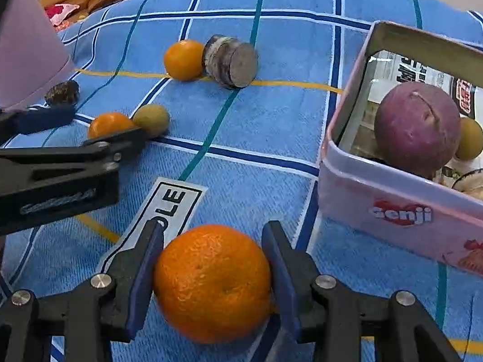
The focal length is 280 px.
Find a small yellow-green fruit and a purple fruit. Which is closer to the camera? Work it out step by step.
Small yellow-green fruit: pixel (151, 117), depth ≈ 19.4 cm
Purple fruit: pixel (417, 127), depth ≈ 10.1 cm
Depths: 10.1 < 19.4
Closer: purple fruit
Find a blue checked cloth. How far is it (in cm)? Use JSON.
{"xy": [248, 145], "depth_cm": 17.5}
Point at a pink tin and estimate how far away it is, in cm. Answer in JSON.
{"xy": [419, 215], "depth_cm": 8.8}
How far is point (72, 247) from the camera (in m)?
0.15
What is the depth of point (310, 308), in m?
0.07
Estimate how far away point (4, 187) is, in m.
0.09
